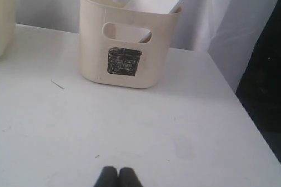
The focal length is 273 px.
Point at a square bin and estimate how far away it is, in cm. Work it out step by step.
Position in the image: (126, 52)
Edge pixels: (80, 31), (167, 52)
Size in pixels = sqrt((167 - 80)**2 + (52 - 31)**2) = 89 px
True size ~ 15.0 cm
Depth = focal length * true size / size in pixels = 273 * 15.0 / 89 = 46.0 cm
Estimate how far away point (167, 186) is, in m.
0.344
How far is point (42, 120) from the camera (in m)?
0.412
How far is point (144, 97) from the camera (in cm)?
51.2
